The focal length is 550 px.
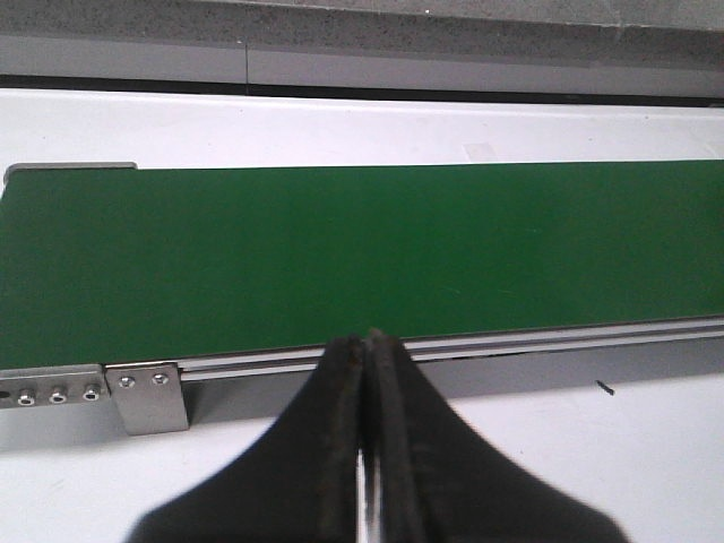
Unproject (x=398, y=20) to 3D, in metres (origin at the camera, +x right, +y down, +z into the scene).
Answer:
(0.034, -0.215, 0.532)

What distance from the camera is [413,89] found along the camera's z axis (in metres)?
0.61

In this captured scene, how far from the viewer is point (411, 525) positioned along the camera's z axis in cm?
6.3

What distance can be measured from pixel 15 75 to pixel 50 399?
0.40 m

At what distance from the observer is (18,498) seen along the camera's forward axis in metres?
0.29

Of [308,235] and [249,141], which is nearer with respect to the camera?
[308,235]

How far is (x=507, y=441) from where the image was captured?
1.137 ft

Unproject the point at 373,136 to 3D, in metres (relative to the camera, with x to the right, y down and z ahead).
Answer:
(0.011, -0.110, 0.552)

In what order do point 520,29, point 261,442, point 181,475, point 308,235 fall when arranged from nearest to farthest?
point 261,442 → point 181,475 → point 308,235 → point 520,29

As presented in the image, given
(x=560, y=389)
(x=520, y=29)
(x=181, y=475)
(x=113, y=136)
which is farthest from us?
(x=520, y=29)

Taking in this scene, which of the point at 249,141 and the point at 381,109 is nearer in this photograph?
the point at 249,141

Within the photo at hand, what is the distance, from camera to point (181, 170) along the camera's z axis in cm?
38.0

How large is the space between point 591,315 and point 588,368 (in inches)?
3.05

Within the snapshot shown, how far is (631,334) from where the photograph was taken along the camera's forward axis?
0.34 meters

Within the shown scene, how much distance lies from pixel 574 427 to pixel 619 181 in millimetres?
193

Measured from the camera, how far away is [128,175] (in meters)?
0.37

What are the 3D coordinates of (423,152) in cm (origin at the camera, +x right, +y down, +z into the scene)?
(6.0, -9.3, 54.5)

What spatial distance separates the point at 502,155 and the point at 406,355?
0.48m

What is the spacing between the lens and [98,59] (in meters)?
0.53

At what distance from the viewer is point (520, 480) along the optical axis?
66 millimetres

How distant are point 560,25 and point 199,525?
59.8 centimetres

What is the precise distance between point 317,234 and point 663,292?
0.730 ft

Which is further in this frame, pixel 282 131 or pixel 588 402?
pixel 282 131
